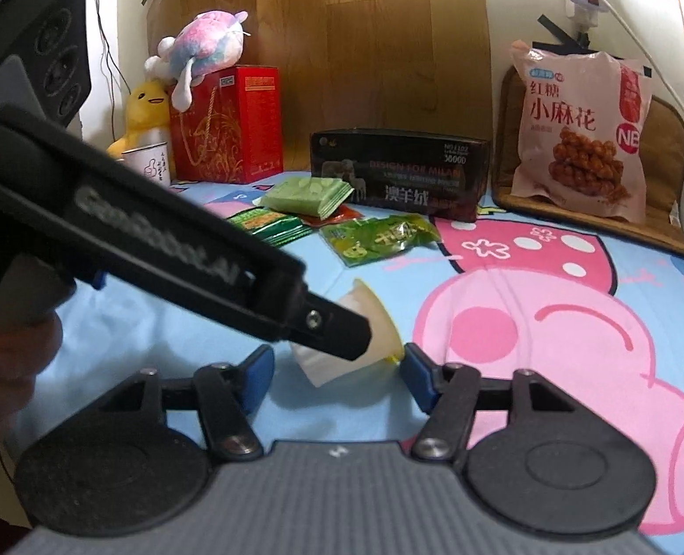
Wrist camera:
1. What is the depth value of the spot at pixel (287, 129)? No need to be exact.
56 cm
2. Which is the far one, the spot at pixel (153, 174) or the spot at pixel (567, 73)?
the spot at pixel (153, 174)
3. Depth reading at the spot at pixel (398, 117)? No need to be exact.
48 cm
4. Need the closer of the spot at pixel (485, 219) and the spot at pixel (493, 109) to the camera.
the spot at pixel (485, 219)
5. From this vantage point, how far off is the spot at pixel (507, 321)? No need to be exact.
18 cm
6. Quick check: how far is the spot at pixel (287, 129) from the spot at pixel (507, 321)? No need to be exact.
52 cm
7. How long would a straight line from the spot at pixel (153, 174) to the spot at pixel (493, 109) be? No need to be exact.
58 cm
